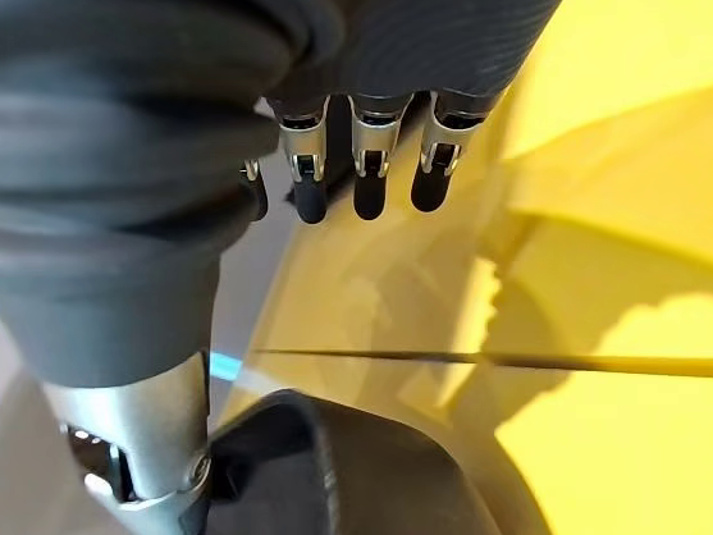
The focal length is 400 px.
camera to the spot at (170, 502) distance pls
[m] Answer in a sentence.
Relative to the camera, the spot at (170, 502) sits at a depth of 0.088 metres.

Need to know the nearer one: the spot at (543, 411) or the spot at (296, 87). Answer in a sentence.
Checking the spot at (543, 411) against the spot at (296, 87), the one with less depth is the spot at (296, 87).

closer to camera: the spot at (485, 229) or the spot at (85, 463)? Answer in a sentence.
Between the spot at (485, 229) and the spot at (85, 463), the lens is nearest to the spot at (85, 463).

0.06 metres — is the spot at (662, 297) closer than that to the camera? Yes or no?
no

